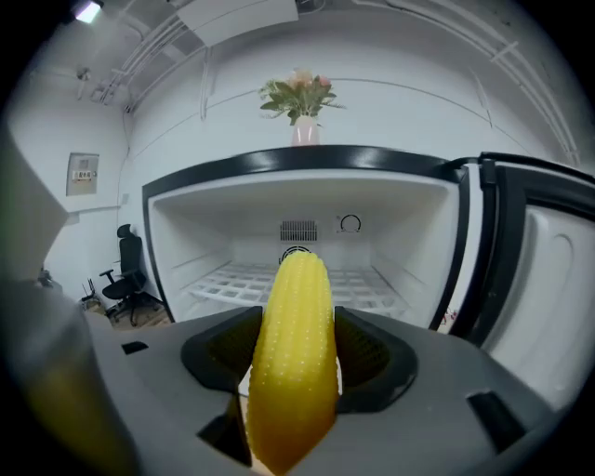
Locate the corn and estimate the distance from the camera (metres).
(293,358), 0.065 m
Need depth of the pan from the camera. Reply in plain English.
The camera can't see the pan from here.
